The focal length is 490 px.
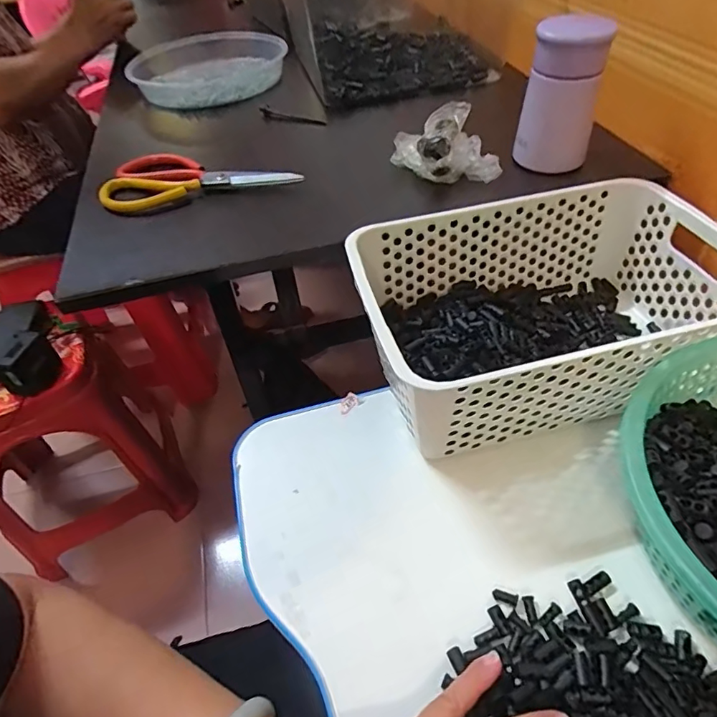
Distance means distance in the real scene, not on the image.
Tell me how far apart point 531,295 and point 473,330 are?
0.131 meters

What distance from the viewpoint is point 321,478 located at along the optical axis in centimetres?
40.8

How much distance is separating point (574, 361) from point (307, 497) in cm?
22.7

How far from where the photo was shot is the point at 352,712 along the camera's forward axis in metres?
0.296

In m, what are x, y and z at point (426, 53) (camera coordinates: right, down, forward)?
(0.105, -0.469, 0.760)

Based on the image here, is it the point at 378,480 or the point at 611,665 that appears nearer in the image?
the point at 611,665

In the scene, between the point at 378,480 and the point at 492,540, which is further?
the point at 378,480

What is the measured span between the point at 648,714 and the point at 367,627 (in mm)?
165

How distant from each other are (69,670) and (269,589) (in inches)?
4.89

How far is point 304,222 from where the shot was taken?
0.573m

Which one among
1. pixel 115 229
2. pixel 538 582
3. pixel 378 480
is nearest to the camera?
pixel 538 582

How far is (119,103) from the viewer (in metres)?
0.735

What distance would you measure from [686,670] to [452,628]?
0.136 m

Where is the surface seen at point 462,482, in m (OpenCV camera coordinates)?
(0.083, 0.098, 0.391)

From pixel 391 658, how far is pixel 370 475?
0.132 meters

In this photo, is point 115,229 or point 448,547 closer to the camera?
point 448,547

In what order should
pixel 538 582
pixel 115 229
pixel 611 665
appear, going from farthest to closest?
pixel 115 229 → pixel 538 582 → pixel 611 665

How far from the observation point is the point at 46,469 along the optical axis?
125.0 centimetres

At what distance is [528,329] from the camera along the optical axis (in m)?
0.462

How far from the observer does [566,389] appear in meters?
0.362

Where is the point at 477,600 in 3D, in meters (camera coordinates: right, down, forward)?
(0.080, 0.162, 0.330)

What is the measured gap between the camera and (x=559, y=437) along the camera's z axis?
1.352 feet

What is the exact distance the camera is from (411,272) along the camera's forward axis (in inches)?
19.30
